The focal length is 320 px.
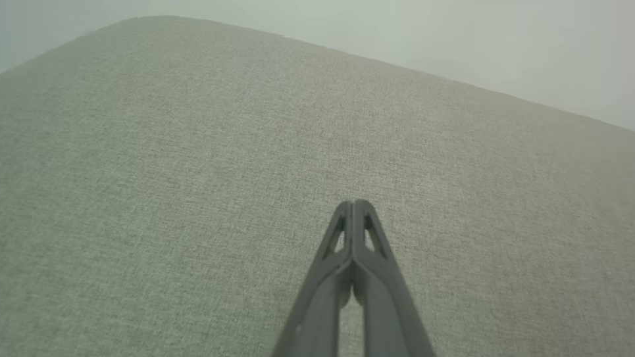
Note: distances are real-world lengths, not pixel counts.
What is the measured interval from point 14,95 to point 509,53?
27.19 inches

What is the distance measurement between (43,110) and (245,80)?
0.15 metres

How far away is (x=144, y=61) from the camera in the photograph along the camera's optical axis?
32.4 centimetres

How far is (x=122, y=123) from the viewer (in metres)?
0.24

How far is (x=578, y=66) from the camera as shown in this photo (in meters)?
0.56

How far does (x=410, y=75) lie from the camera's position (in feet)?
1.30

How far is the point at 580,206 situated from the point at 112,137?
1.172ft

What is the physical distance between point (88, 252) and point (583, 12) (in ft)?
2.44

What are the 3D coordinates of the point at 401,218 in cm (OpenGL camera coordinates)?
(5.5, -2.6, -20.2)

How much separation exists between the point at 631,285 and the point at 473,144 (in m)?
0.16

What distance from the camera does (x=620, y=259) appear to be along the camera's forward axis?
7.89 inches

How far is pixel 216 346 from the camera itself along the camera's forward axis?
0.472ft

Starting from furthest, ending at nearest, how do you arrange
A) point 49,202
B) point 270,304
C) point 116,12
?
point 116,12 → point 49,202 → point 270,304

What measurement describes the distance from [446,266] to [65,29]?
844 millimetres

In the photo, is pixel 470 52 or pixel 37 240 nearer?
pixel 37 240

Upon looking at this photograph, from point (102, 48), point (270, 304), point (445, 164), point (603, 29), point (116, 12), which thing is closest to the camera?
point (270, 304)

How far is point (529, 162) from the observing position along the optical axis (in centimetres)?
27.1

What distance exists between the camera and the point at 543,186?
0.25 meters

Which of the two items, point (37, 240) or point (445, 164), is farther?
point (445, 164)

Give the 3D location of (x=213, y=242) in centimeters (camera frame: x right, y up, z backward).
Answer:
(-5.6, -3.6, -17.9)

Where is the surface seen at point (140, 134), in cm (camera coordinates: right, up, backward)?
(-12.3, 3.0, -23.5)

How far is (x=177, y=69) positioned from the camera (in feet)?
1.03
